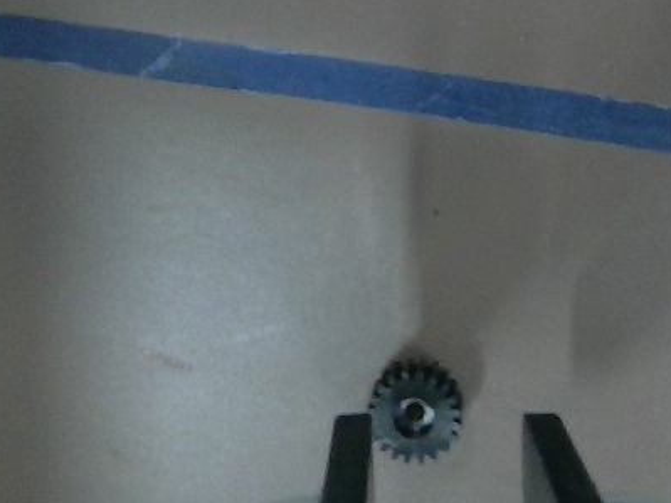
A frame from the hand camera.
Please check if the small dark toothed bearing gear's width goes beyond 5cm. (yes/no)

no

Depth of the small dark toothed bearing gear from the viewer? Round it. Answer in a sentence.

It's 19cm away.

